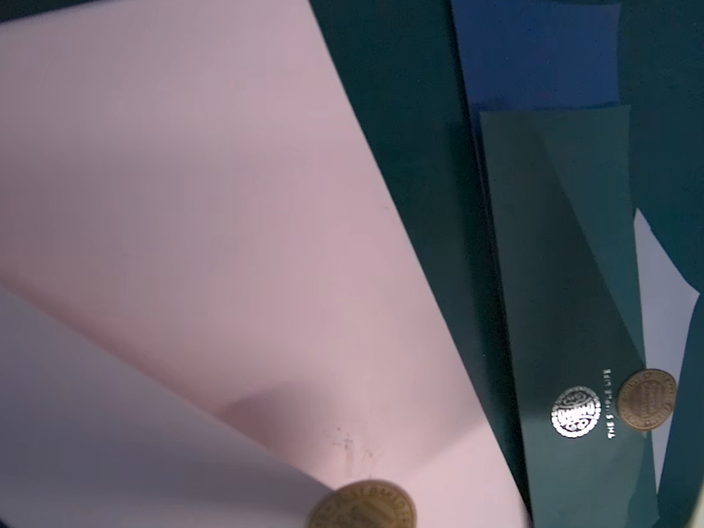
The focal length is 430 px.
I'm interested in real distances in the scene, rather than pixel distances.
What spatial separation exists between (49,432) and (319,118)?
8.8 centimetres

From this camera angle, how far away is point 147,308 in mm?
102

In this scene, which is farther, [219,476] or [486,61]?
[486,61]

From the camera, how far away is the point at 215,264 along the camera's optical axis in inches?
4.27

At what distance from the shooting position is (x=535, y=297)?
0.152m

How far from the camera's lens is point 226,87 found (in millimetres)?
110

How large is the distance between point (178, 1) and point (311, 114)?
0.112 feet

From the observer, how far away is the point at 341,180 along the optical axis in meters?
0.125

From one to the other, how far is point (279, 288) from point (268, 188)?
0.023 metres

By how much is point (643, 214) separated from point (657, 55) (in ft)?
0.266

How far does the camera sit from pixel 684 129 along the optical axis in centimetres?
24.2

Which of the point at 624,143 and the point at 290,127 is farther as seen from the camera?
the point at 624,143

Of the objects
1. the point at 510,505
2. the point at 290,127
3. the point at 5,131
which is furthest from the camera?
the point at 510,505

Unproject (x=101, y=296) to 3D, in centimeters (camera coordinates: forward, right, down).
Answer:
(9.8, -4.9, 0.7)

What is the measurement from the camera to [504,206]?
14.6 cm

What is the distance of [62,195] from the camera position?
9.5 centimetres

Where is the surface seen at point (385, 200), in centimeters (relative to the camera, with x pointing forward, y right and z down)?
(13.2, 1.1, -1.7)
